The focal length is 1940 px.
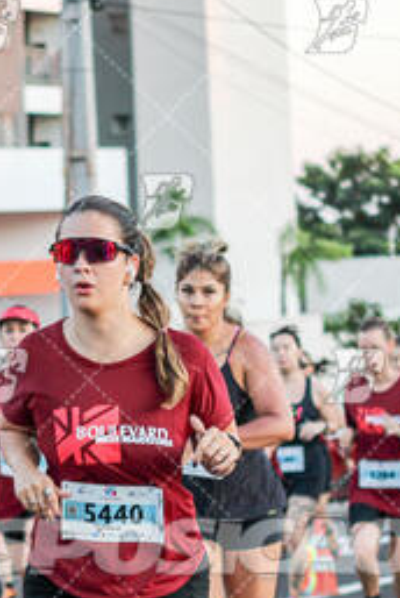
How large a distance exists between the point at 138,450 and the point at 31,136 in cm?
5113

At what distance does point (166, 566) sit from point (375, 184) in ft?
199

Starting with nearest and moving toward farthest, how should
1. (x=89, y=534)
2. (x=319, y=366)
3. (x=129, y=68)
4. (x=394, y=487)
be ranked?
(x=89, y=534) → (x=394, y=487) → (x=319, y=366) → (x=129, y=68)

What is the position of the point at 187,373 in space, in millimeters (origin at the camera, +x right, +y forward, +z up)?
(-33, 5029, -193)

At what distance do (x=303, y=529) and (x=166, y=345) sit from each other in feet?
33.0

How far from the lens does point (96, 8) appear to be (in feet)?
56.5

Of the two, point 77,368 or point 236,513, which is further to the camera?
point 236,513

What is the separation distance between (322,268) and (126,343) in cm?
5187

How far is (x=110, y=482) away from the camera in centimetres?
502

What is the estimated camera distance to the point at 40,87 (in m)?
55.1

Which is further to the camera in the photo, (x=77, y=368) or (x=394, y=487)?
(x=394, y=487)

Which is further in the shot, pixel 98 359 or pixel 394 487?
pixel 394 487

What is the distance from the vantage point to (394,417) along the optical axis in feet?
38.2

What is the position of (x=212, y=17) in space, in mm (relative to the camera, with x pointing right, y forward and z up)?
(366, 57075, 8181)

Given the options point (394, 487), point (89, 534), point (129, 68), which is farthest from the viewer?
point (129, 68)

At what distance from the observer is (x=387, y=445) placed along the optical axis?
11.6 m

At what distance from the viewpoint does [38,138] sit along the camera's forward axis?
55.6m

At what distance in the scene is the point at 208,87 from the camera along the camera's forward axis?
57356mm

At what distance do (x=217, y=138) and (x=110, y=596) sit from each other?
2089 inches

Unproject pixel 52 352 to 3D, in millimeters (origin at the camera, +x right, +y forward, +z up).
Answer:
(-391, 5118, -141)

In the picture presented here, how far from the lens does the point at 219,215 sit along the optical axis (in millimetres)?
56064

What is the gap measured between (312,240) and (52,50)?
31.0 feet

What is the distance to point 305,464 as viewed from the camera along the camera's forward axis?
47.6 ft
